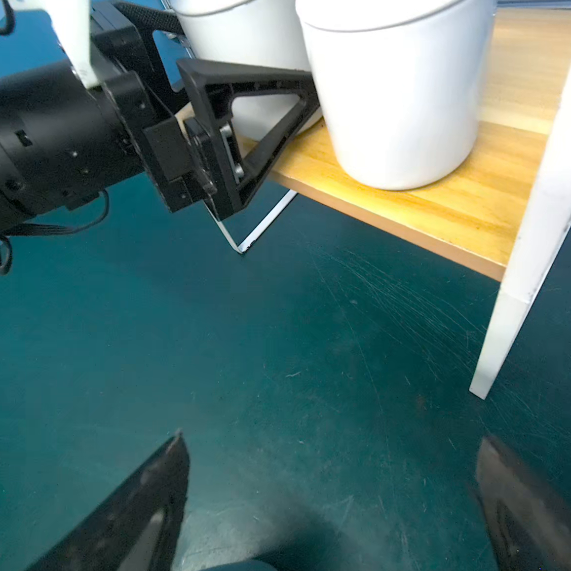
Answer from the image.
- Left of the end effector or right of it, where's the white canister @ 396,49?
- The answer is right.
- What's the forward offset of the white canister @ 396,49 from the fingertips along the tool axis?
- About 3 in, forward only.
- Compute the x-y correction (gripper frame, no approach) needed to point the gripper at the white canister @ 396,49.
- It's 1 in to the right and 4 in up.
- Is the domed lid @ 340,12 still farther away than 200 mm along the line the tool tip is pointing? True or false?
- False
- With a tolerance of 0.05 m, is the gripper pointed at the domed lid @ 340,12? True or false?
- False
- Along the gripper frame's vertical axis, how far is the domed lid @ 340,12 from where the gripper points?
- The TCP, moving up or down in the gripper's own frame to center on the domed lid @ 340,12, needs to go 4 in up.
